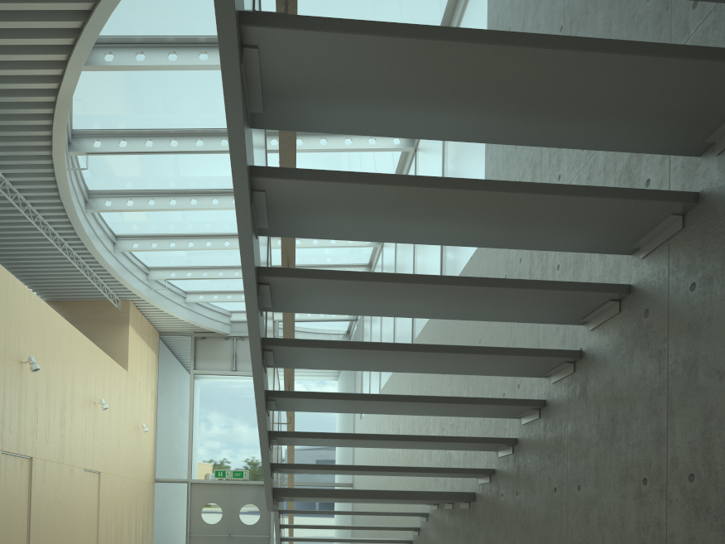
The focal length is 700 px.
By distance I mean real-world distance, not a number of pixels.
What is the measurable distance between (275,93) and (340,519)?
49.4 ft

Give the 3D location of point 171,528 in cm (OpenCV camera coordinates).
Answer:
(-452, 583, 1563)

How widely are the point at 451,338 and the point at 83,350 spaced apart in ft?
22.8

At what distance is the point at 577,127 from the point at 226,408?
1517cm

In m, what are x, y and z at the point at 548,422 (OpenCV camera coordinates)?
(1.00, 0.78, 3.73)

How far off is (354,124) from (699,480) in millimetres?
1615

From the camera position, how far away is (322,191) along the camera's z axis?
2560mm

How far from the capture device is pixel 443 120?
2.46 metres

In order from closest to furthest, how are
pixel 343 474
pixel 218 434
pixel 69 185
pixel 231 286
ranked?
pixel 343 474, pixel 69 185, pixel 231 286, pixel 218 434

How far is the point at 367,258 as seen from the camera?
557 inches

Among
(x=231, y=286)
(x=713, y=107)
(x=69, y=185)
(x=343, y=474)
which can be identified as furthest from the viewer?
(x=231, y=286)

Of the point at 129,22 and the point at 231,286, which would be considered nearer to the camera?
the point at 129,22

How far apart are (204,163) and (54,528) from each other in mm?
5343

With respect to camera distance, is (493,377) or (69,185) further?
(69,185)

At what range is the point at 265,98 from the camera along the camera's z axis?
2364 millimetres

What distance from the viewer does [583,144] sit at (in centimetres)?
258

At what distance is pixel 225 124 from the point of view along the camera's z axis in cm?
925

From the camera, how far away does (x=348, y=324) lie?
17.7 meters

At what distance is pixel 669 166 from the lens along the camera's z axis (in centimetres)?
285

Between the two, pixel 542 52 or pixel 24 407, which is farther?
pixel 24 407

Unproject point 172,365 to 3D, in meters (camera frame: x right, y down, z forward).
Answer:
(-4.54, 2.15, 16.91)

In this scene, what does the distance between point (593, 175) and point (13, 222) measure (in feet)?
29.8

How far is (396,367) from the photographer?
3.66 metres
